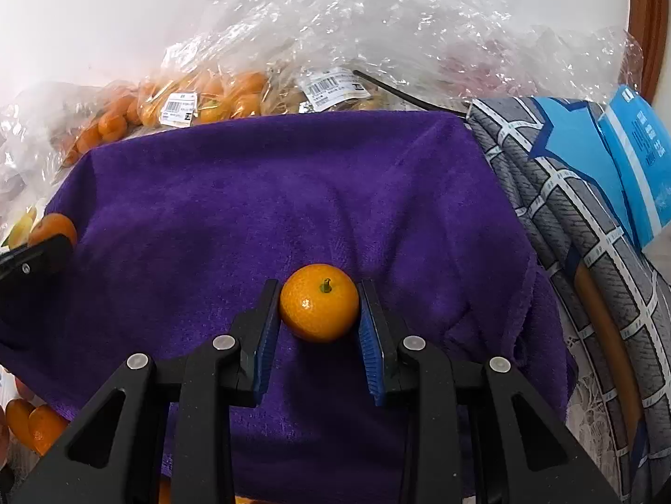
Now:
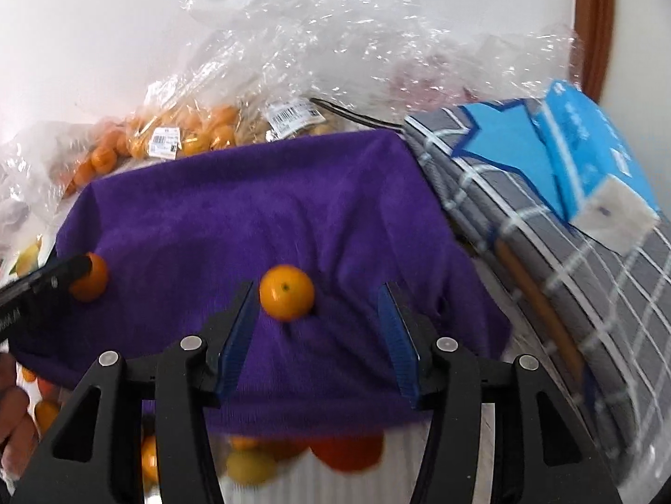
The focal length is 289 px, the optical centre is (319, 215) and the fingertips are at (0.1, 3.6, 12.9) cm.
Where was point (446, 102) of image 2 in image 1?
[510, 91]
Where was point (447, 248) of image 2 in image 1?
[531, 272]
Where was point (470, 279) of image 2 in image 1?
[550, 311]
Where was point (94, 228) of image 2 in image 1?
[89, 202]
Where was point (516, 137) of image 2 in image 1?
[585, 142]
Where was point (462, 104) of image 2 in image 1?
[531, 96]
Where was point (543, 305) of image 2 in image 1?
[617, 349]
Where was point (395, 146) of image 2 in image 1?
[459, 134]
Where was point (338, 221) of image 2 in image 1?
[387, 218]
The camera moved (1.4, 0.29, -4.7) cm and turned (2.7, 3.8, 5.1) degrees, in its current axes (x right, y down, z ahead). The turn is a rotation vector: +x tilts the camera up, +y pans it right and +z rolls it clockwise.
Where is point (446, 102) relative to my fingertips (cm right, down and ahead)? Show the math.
Match in image 1: (510, 91)
Lens distortion: too large to triangulate
Depth by eye ≈ 25.7 cm
Right of the camera ≈ 12.9 cm
Down from the camera ≈ -11.4 cm
Offset = (right, down, depth) − fingertips = (12.9, -11.4, 25.7) − (0.1, 3.6, 12.9) = (12.8, -15.0, 12.8) cm
Between the fingers? no
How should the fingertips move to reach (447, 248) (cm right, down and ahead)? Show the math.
Match in image 1: (531, 272)
Lens distortion: too large to triangulate
Depth by eye ≈ 14.7 cm
Right of the camera ≈ 7.1 cm
Down from the camera ≈ 1.8 cm
Offset = (right, down, depth) − fingertips = (7.1, 1.8, 14.7) − (0.1, 3.6, 12.9) = (7.0, -1.8, 1.8) cm
Between the fingers? no
